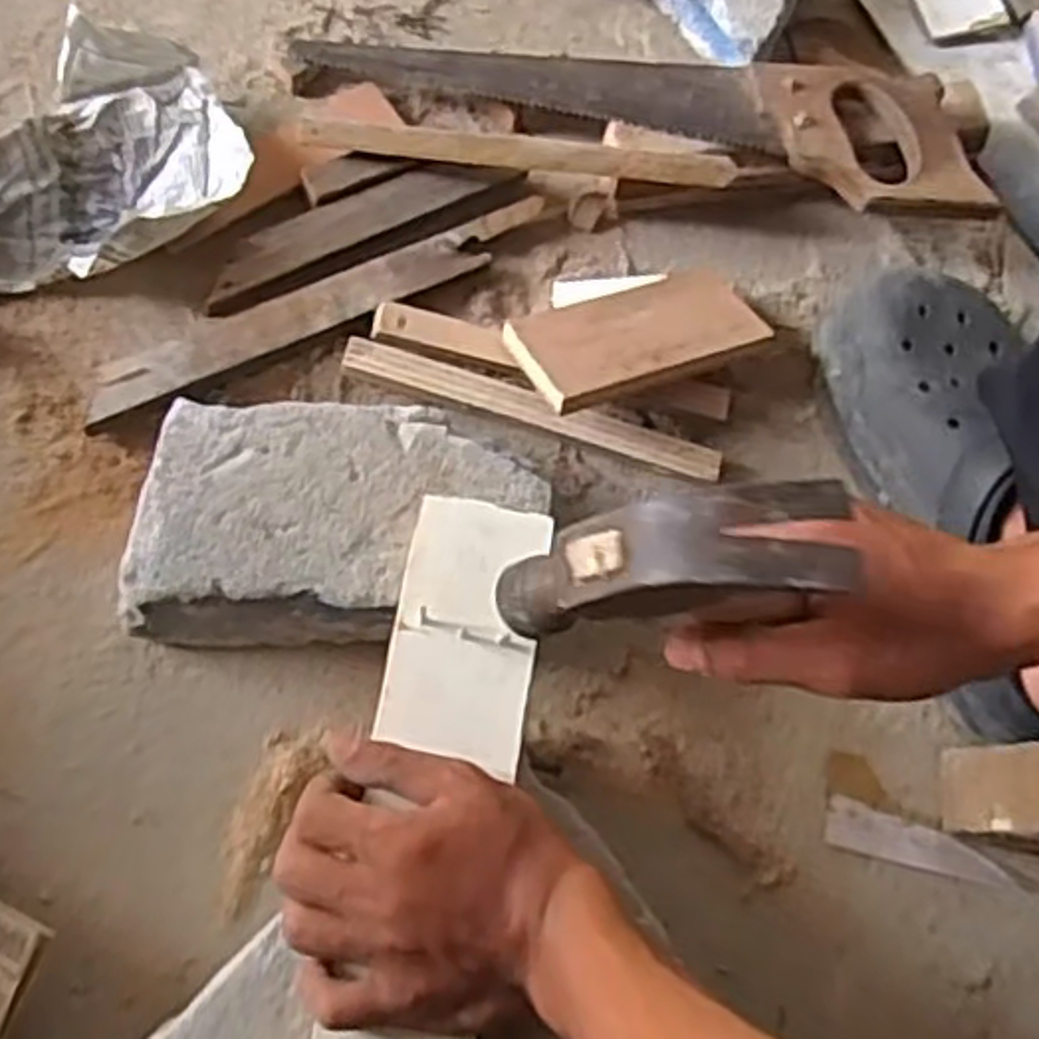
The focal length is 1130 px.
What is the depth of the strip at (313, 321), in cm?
67.4
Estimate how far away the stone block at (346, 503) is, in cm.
60.1
